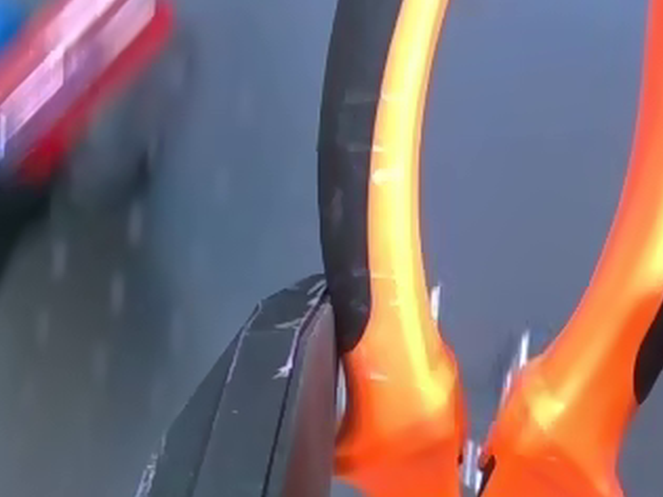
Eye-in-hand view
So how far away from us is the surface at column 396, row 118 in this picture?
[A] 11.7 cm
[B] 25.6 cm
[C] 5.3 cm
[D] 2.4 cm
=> [A]
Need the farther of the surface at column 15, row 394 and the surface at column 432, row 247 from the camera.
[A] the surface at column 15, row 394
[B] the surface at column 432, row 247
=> [A]
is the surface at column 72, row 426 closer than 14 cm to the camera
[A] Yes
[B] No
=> [B]
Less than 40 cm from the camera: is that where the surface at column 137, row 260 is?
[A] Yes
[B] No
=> [A]
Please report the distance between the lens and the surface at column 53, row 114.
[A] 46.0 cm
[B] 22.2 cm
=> [B]
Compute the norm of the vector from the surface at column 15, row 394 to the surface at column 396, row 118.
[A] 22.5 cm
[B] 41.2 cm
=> [A]
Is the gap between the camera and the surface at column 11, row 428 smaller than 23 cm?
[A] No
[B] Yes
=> [A]
